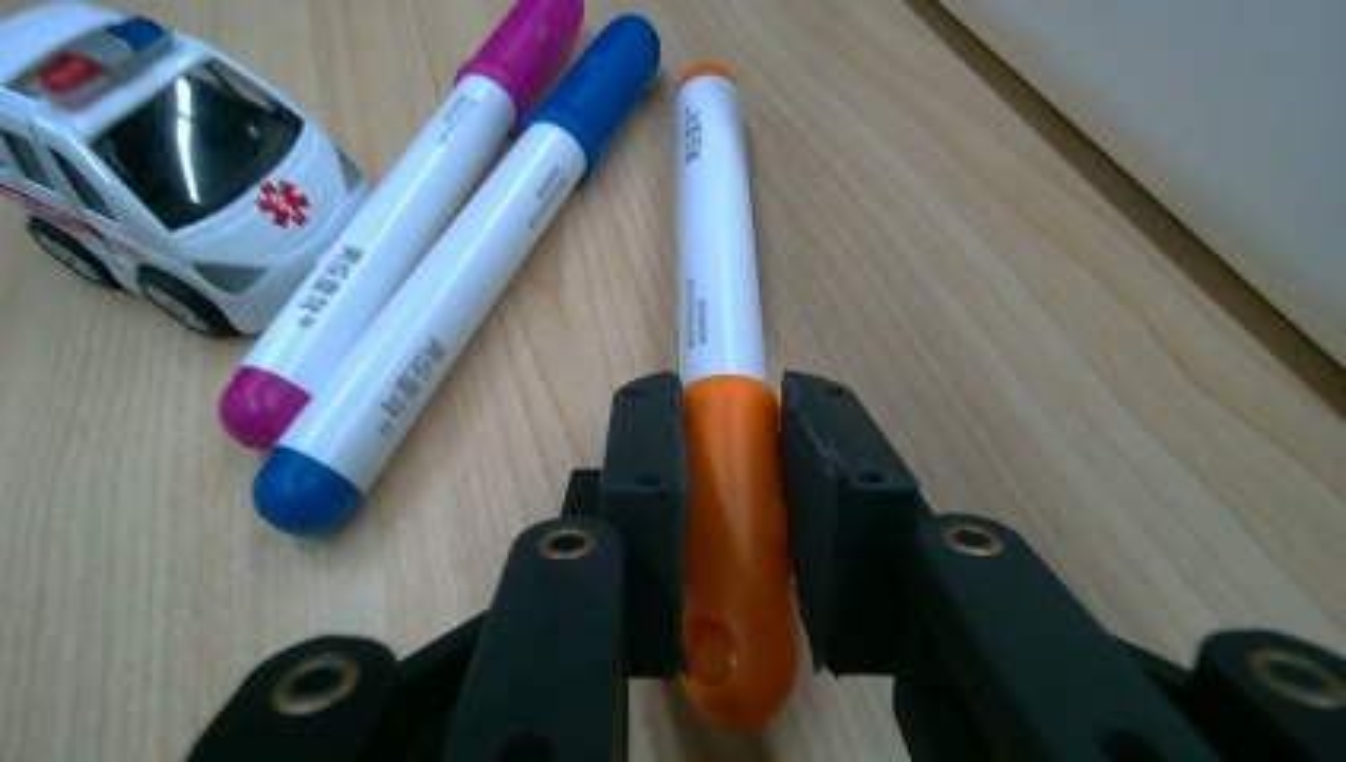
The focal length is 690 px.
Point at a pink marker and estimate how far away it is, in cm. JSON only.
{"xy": [414, 204], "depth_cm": 13.0}
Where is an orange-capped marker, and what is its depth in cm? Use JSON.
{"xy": [741, 636], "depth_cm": 7.7}
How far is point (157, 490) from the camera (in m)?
0.11
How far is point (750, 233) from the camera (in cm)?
11.7
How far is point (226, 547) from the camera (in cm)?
10.8
